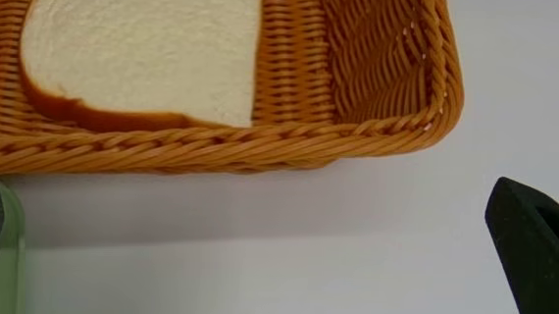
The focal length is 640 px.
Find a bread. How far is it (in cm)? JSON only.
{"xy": [140, 32], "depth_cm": 35.3}
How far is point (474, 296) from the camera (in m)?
0.343
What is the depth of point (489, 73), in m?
0.397
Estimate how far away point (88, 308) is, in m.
0.335
